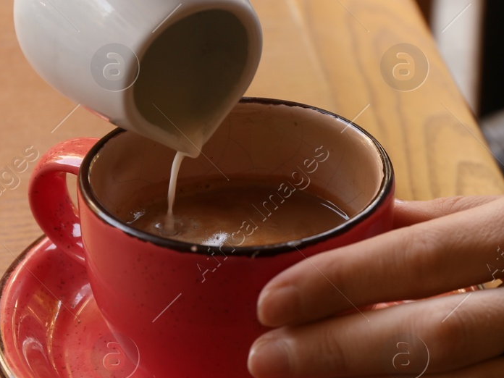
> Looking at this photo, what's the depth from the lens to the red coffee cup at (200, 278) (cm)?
44.5 cm
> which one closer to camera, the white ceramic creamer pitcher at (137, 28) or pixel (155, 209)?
the white ceramic creamer pitcher at (137, 28)
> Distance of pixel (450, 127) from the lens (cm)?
61.8 cm
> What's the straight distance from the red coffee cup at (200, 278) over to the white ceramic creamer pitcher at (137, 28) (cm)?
7.6 cm
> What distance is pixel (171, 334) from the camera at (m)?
0.462 m
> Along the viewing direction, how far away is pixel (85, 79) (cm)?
46.6 cm
